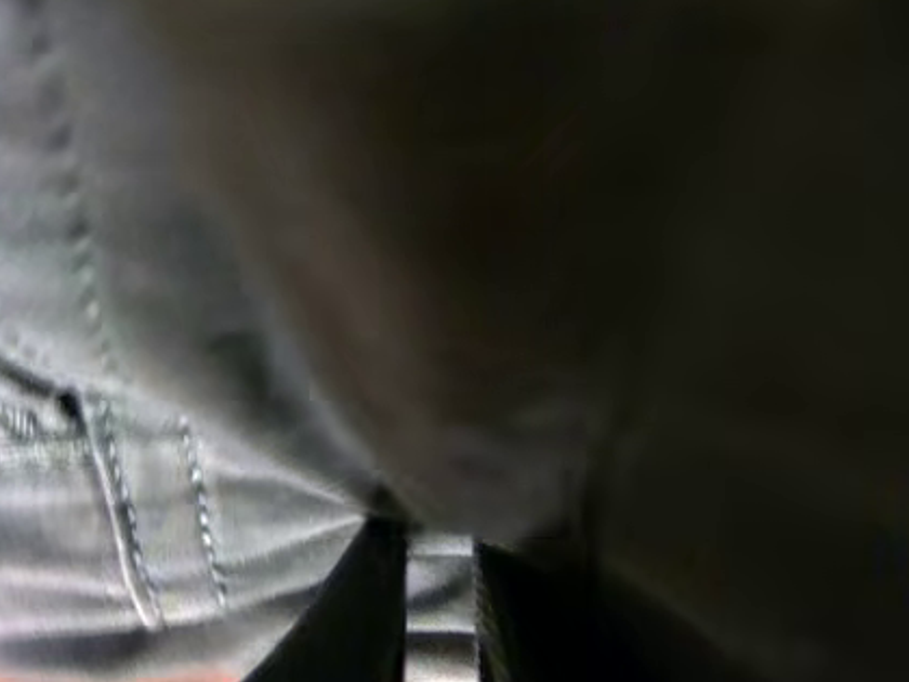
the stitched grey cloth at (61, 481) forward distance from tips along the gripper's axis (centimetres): 1.2
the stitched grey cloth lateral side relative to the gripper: left
